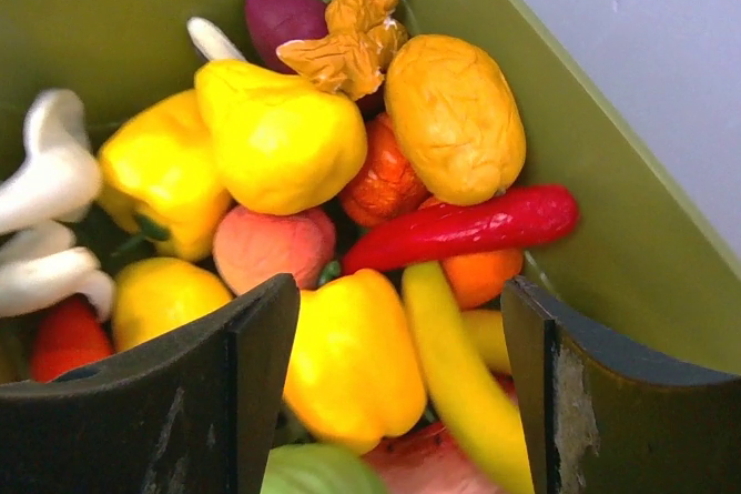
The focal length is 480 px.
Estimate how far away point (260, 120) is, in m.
0.213
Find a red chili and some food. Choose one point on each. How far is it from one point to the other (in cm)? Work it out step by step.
Red chili: at (524, 219), depth ≈ 23.2 cm
Food: at (354, 385), depth ≈ 22.0 cm
Gap in the image plane ≈ 11.1 cm
Depth gap = 23.2 − 22.0 = 1.2 cm
Straight-line distance = √(gap in the image plane² + depth gap²) = √(11.1² + 1.2²) = 11.2 cm
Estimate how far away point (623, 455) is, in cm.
6.2
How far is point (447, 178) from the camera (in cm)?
22.2
